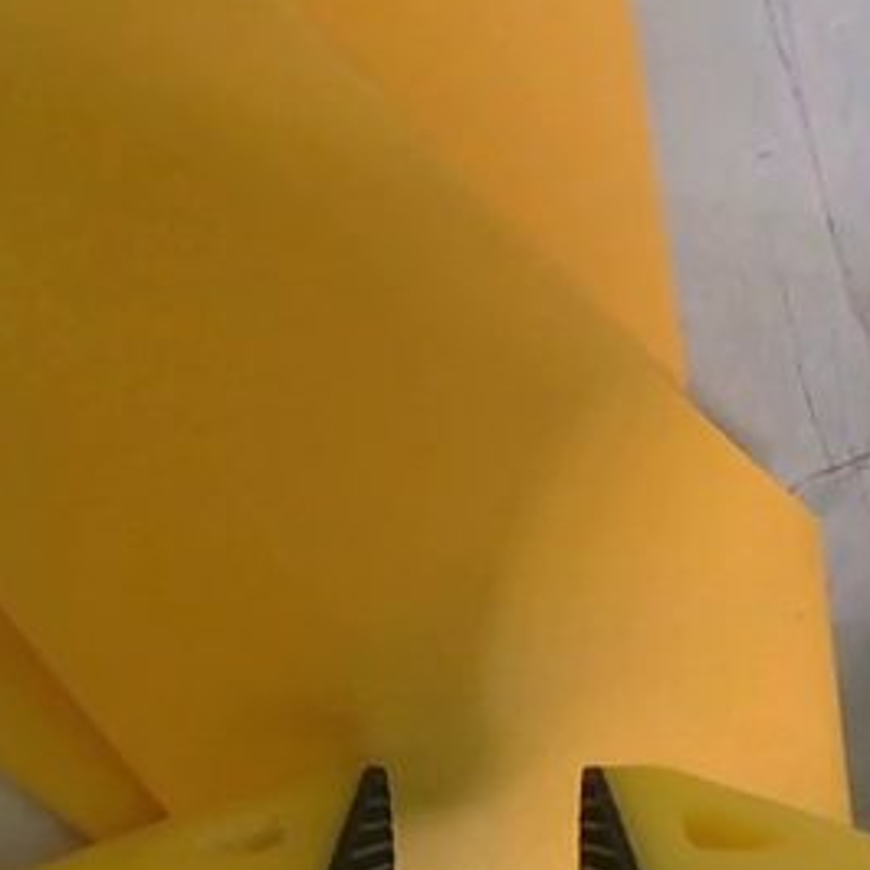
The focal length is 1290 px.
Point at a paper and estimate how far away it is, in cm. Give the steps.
Location: (316, 484)
Endpoints: (7, 613), (445, 173)
Apparent size = √((445 - 7)² + (613 - 173)²) = 621 px
Physical size ≈ 3.6 cm
Distance from the camera = focal length × physical size / apparent size = 1290 × 3.6 / 621 = 7.5 cm
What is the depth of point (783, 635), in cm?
11.6
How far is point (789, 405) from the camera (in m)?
0.12
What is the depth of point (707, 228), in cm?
10.9
